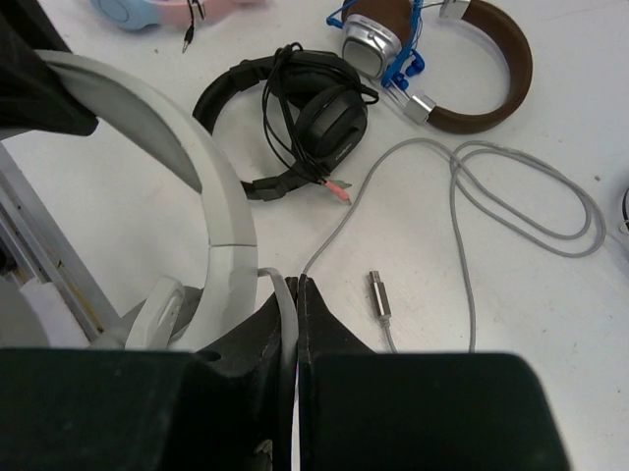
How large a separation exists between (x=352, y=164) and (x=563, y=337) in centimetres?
27.3

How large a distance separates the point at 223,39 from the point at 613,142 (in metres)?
0.466

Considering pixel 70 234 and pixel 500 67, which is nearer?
pixel 70 234

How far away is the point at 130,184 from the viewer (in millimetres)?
422

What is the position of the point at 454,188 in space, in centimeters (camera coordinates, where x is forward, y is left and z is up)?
(40.9, -14.9, 5.6)

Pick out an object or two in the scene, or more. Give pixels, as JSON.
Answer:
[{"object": "thin grey cable", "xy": [455, 209]}, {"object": "band", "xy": [197, 168]}]

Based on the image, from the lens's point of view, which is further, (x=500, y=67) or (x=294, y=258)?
(x=500, y=67)

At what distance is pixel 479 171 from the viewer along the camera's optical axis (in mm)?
417

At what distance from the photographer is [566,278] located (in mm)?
385

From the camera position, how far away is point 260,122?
438mm

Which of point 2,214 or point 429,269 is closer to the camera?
point 429,269

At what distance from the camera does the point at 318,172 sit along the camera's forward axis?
37.3 cm

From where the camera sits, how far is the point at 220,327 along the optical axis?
141 millimetres

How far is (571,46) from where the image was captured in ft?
1.491

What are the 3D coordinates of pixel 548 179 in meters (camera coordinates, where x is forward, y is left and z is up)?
(0.412, -0.253, 0.067)

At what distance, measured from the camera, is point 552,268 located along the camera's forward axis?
38.7 centimetres

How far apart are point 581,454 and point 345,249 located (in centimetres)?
28.3

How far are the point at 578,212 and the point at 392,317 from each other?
0.750ft
